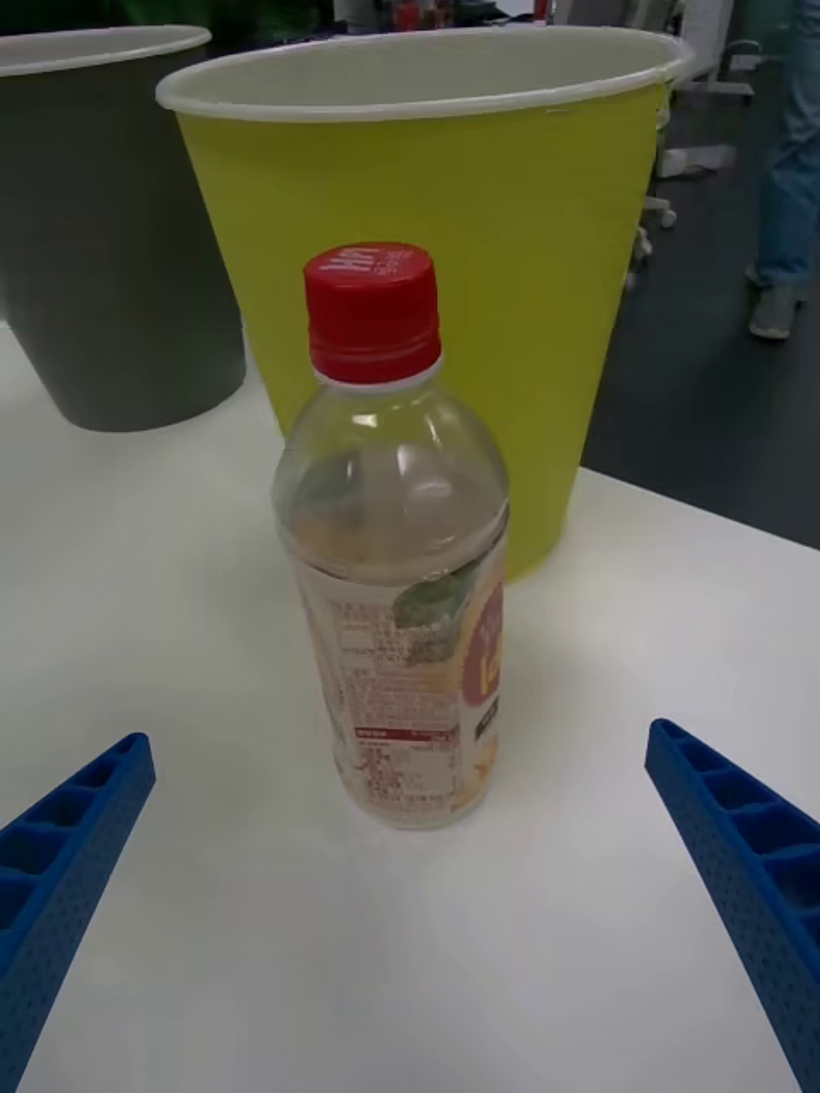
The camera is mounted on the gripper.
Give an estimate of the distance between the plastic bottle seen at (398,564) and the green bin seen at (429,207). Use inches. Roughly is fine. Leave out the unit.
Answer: 5
